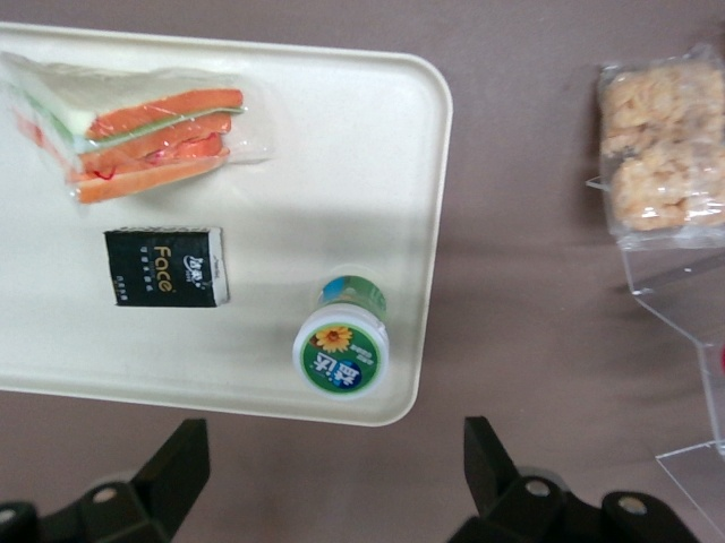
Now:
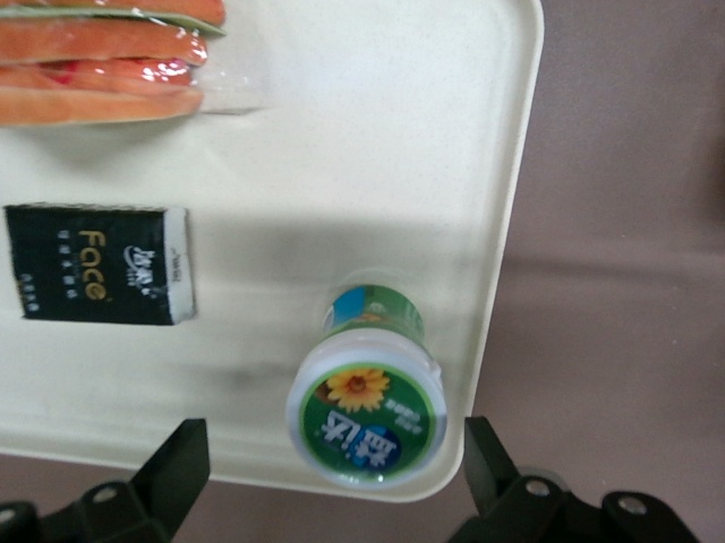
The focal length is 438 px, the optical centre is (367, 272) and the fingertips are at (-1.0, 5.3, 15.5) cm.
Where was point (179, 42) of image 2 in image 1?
[214, 124]
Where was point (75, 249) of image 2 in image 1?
[151, 259]
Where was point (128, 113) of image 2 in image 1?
[186, 173]
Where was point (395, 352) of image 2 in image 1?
[356, 317]
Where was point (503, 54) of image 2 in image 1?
[429, 119]
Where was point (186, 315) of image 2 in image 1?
[223, 300]
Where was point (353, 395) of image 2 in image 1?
[331, 342]
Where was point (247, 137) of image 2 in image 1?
[260, 178]
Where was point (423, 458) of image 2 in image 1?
[375, 379]
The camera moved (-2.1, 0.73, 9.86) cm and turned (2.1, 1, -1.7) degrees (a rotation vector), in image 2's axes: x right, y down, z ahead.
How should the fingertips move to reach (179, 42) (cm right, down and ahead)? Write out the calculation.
Same point in image 1: (214, 124)
Lens distortion: small
With the camera's turn undone = (214, 124) rotated by (-2.1, -1, 1.7) degrees = (211, 136)
Disparity in y = 136 - 42 = 94 px
Pixels from centre = 136 - 272 = -136 px
Depth = (focal length * move down - pixels from centre * move ahead) / disparity = (438 * 0.73 - (-136) * 9.86) / 94 = (319.74 - (-1340.96)) / 94 = 1660.7 / 94 = 17.7 cm
Right of the camera = (x - centre x) * depth / focal length = (179 - 367) * 17.7 / 438 = -7.6 cm
Down from the camera = (y - centre y) * depth / focal length = (42 - 272) * 17.7 / 438 = -9.3 cm
From the fingertips = (right, down, depth) - fingertips = (-7.6, -9.3, 17.7) - (-1.0, 5.3, 15.5) = (-6.6, -14.6, 2.2) cm
Is that point where the fingertips would close? no
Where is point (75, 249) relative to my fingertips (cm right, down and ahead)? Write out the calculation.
Same point in image 1: (151, 259)
Lens distortion: small
With the camera's turn undone = (151, 259) rotated by (-2.1, -1, 1.7) degrees = (142, 268)
Disparity in x = 142 - 75 = 67 px
Pixels from centre = 142 - 367 = -225 px
Depth = (focal length * move right - pixels from centre * move ahead) / disparity = (438 * (-2.1) - (-225) * 9.86) / 67 = (-919.8 - (-2218.5)) / 67 = 1298.7 / 67 = 19.4 cm
Right of the camera ~ -13.1 cm
Down from the camera ~ -1.0 cm
From the fingertips = (right, down, depth) - fingertips = (-13.1, -1.0, 19.4) - (-1.0, 5.3, 15.5) = (-12.1, -6.3, 3.9) cm
Is that point where the fingertips would close? no
